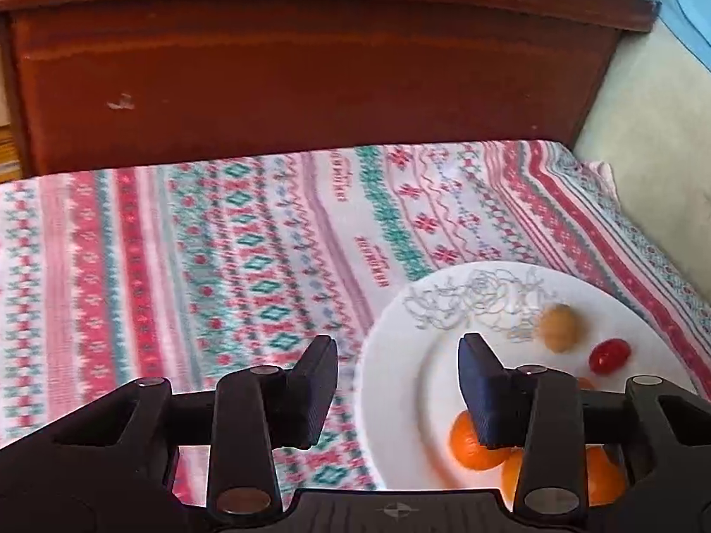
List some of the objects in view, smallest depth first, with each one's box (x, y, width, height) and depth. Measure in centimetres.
orange fruit: [449, 411, 61, 60]; 22.3 cm
white plate: [354, 262, 340, 228]; 25.2 cm
red date: [588, 338, 43, 38]; 29.4 cm
brown round fruit: [536, 304, 47, 49]; 31.2 cm

